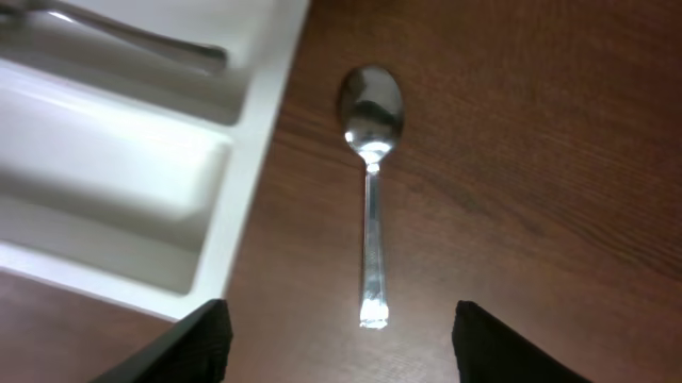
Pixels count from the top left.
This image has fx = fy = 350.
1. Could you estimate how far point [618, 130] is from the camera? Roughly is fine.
0.24 m
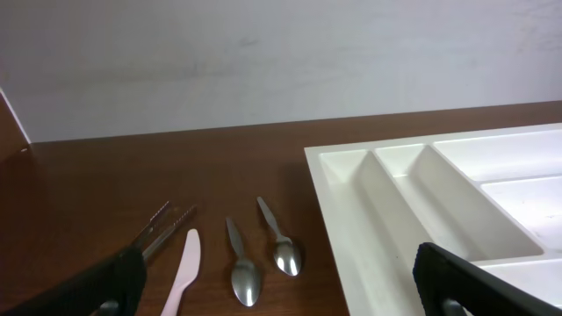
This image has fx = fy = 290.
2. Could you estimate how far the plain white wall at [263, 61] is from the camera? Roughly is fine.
0.56 m
